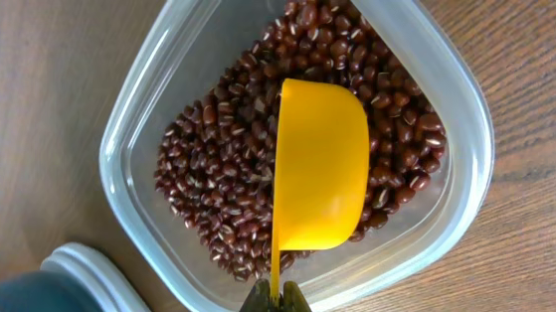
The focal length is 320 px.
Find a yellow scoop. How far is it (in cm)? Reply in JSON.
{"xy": [321, 159], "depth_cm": 9.8}
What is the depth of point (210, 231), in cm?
17.2
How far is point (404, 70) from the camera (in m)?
0.110
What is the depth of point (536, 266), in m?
0.148
